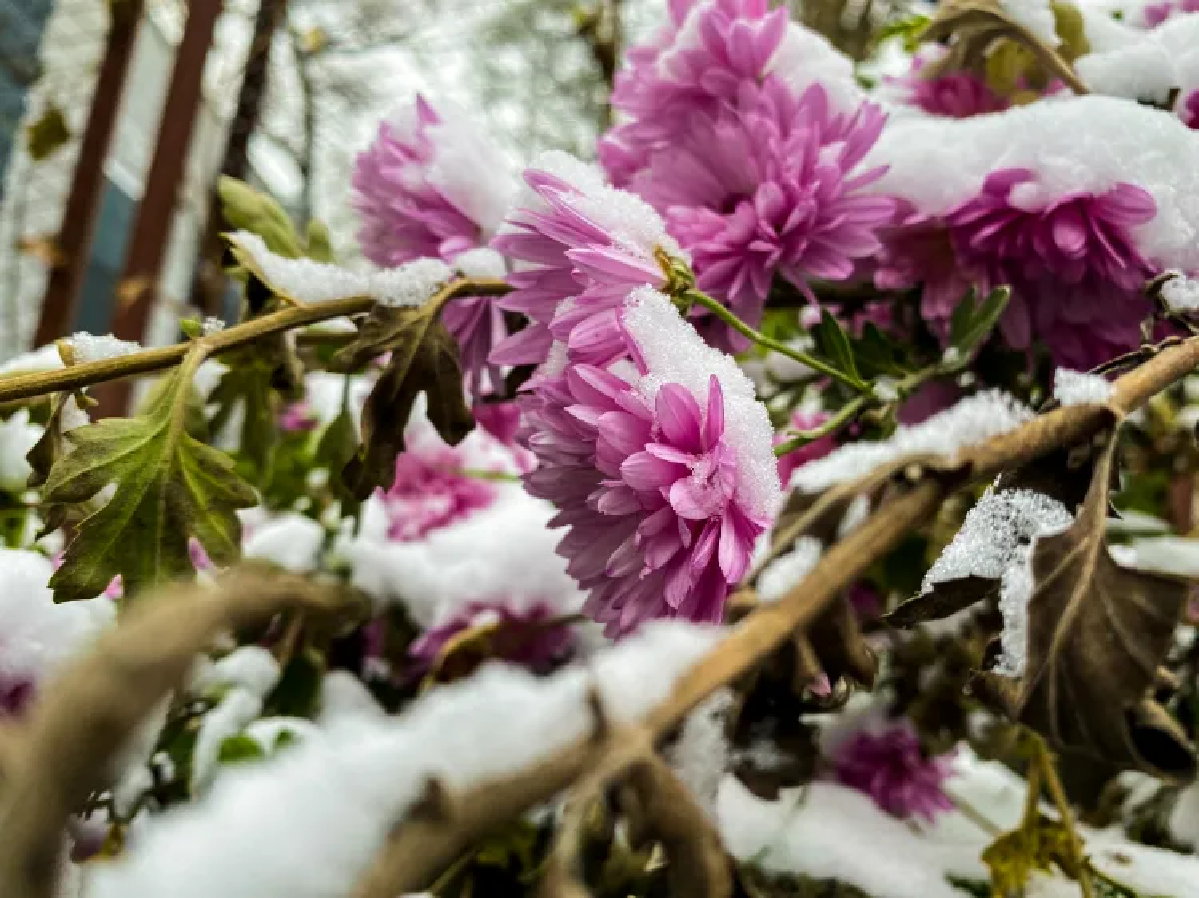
Between the withered leaf at (x=403, y=387) and the chrysanthemum bloom at (x=653, y=470), the one that comes first in depth is the chrysanthemum bloom.
The width of the green leaf at (x=147, y=497) is 3 cm.
Edge to edge, the chrysanthemum bloom at (x=653, y=470) spans 5 cm.
For the withered leaf at (x=403, y=387), the width is 3 cm.
The real-world distance between the chrysanthemum bloom at (x=653, y=470) and the withered leaf at (x=403, y=387) is approximately 7 cm.
